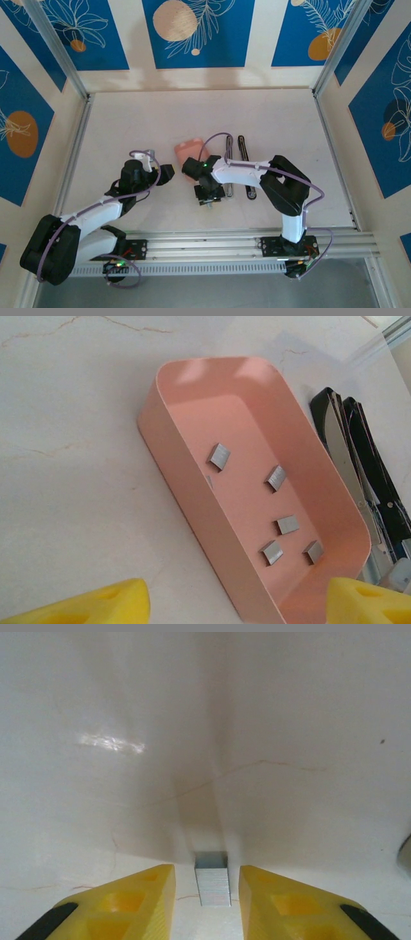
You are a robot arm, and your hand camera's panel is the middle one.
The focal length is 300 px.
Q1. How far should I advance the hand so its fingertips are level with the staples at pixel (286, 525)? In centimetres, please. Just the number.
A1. 13.4

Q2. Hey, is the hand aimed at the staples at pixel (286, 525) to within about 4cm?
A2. No

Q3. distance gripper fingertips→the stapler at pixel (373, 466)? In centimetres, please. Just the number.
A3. 31.4

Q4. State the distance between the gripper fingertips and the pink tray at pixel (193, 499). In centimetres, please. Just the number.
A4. 9.0

